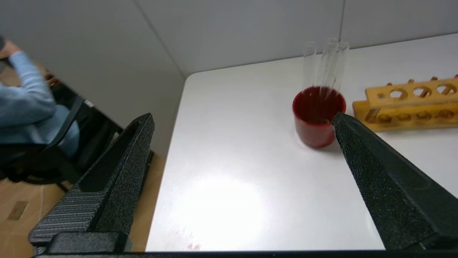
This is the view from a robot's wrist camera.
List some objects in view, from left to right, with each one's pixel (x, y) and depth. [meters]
1. red cup: [314, 108], 0.422 m
2. wooden test tube rack: [433, 103], 0.328 m

